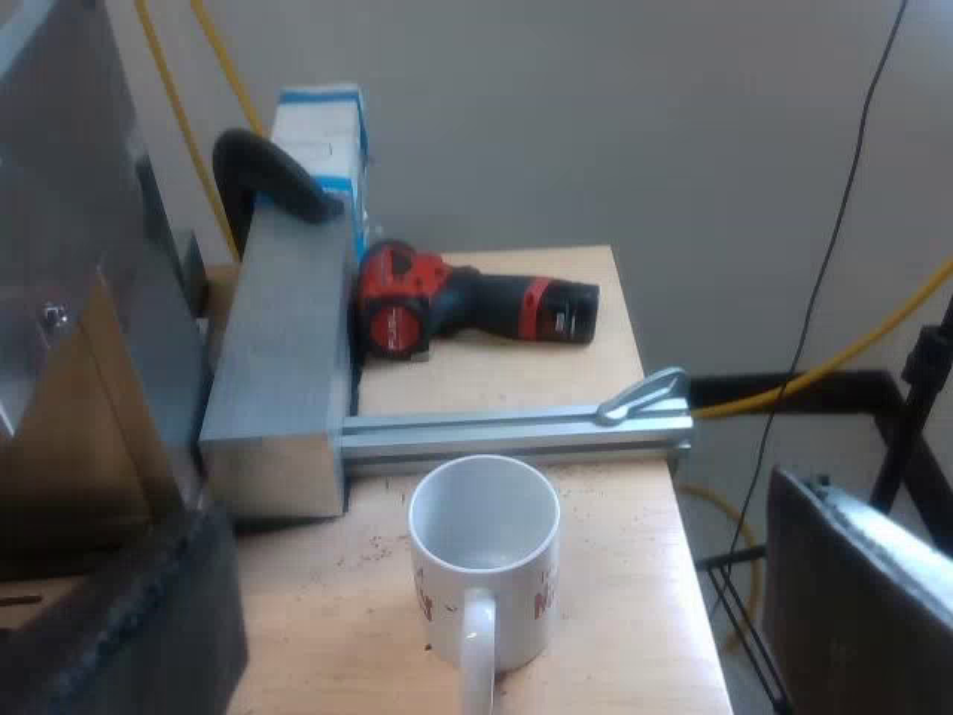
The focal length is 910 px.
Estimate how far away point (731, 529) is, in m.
1.48
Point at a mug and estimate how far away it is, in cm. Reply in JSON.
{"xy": [521, 589], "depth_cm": 46.0}
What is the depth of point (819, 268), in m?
1.41
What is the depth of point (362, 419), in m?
0.62
